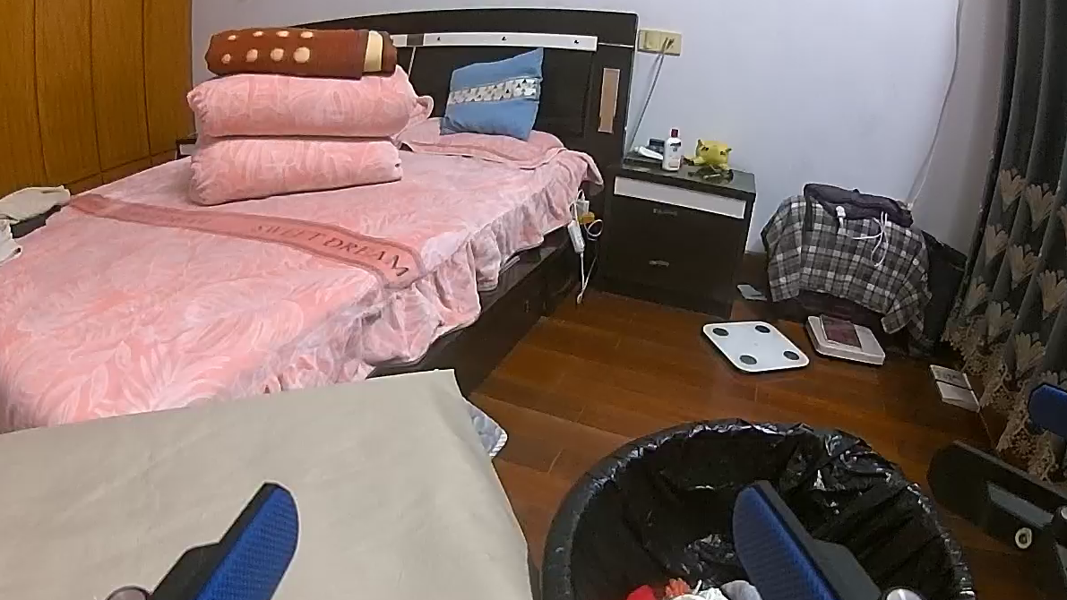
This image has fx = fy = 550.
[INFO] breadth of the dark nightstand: 0.5 metres
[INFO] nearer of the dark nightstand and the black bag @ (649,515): the black bag
